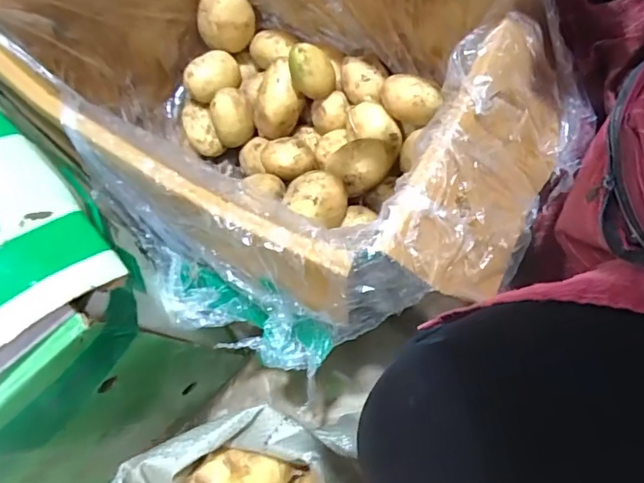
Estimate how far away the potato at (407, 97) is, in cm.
62.5
